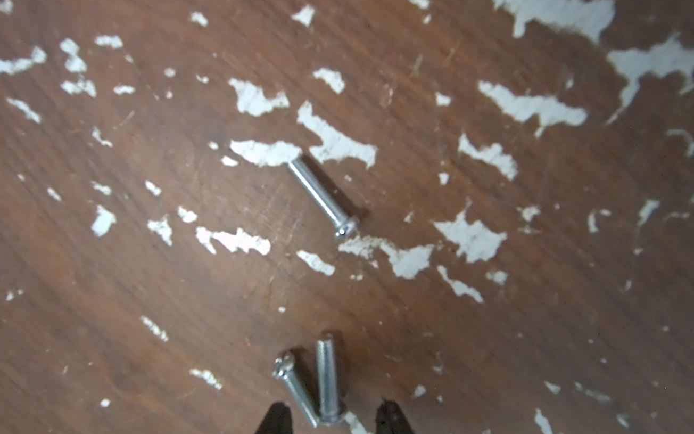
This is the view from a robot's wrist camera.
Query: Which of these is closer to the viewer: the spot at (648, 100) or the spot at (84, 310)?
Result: the spot at (648, 100)
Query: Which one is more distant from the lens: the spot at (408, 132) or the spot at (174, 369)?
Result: the spot at (174, 369)
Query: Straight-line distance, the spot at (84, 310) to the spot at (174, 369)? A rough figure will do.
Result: about 3 cm
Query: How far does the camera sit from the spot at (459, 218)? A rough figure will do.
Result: about 9 cm
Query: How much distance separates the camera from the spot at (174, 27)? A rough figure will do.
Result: about 9 cm
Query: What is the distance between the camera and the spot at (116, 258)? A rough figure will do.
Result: about 10 cm
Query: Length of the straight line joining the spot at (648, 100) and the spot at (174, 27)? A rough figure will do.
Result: about 11 cm
